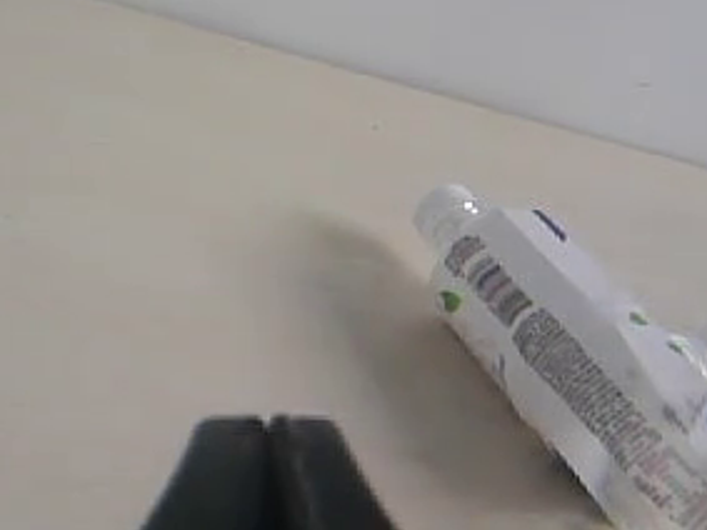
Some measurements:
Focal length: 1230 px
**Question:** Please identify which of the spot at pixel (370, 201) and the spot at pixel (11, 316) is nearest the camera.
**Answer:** The spot at pixel (11, 316)

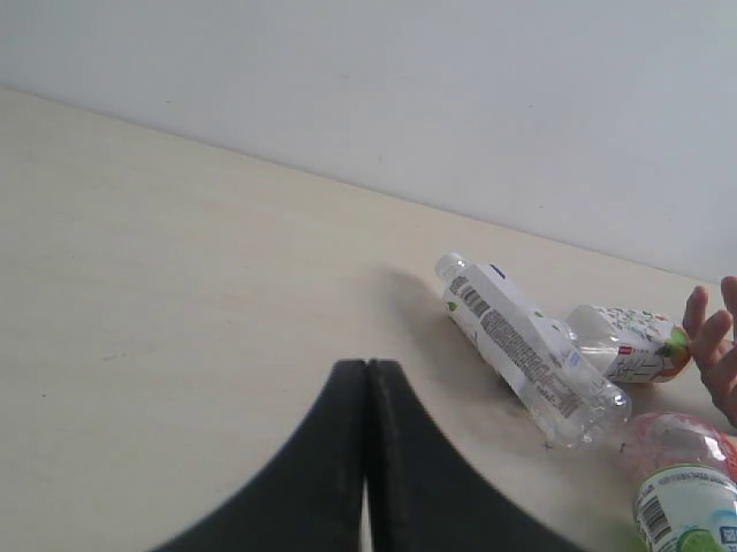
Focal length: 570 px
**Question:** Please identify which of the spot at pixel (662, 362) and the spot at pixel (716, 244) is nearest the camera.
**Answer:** The spot at pixel (662, 362)

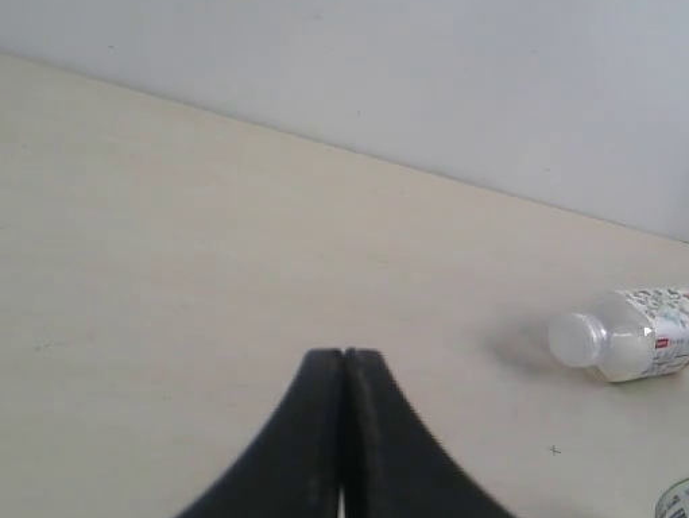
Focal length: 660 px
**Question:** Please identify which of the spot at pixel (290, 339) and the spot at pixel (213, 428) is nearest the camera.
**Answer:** The spot at pixel (213, 428)

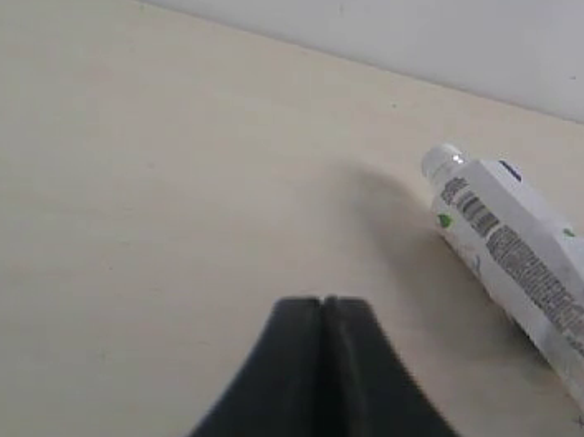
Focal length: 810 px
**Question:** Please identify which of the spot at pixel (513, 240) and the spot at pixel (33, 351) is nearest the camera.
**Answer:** The spot at pixel (33, 351)

